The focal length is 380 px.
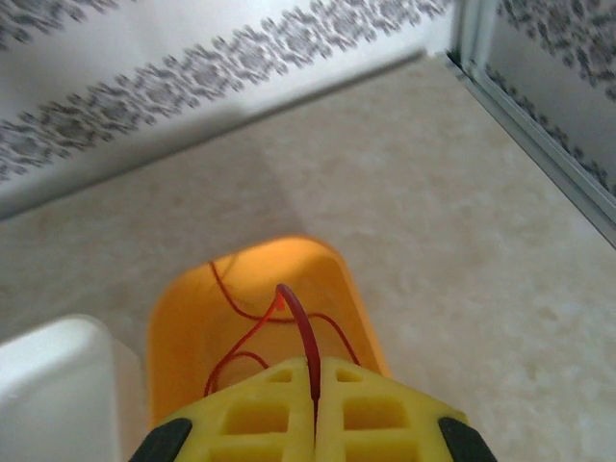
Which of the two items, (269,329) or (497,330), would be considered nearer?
(497,330)

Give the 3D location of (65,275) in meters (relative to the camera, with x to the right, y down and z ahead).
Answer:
(-0.274, 0.046, 0.424)

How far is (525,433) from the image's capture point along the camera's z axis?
26.0 cm

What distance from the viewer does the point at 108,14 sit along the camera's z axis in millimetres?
378

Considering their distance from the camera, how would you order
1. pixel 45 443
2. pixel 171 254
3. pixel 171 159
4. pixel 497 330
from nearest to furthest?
1. pixel 497 330
2. pixel 45 443
3. pixel 171 254
4. pixel 171 159

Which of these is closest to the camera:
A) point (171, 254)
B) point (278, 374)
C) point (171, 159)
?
point (278, 374)

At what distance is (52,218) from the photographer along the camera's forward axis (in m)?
0.480

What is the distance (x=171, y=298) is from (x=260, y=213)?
141mm

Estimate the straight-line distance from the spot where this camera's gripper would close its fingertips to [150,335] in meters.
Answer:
0.233

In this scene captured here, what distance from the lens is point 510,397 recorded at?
0.273 m

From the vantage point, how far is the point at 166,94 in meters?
0.458

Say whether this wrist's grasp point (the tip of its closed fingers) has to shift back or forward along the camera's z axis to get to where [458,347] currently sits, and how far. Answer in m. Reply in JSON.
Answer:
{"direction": "forward", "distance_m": 0.205}

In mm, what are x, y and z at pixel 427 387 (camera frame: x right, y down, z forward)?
(91, 116, 288)

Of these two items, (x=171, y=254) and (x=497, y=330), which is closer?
(x=497, y=330)

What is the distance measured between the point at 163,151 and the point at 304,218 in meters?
0.249

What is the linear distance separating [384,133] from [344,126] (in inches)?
2.00

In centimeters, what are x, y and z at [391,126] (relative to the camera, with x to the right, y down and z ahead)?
(9.7, -12.7, 44.1)

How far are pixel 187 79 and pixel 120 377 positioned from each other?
340mm

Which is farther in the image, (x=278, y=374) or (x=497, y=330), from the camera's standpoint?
(x=497, y=330)

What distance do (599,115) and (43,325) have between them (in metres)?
0.551

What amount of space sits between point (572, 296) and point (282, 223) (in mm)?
266

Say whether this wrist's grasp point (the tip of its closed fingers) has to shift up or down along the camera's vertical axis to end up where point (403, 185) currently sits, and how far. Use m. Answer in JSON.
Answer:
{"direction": "up", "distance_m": 0.087}

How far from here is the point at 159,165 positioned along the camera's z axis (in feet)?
1.613

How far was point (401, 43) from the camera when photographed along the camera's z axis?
493 millimetres

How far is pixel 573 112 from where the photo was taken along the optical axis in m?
0.396

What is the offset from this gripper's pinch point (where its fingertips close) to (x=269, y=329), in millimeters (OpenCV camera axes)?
(-35, 49, 243)

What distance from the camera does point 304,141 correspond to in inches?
18.01
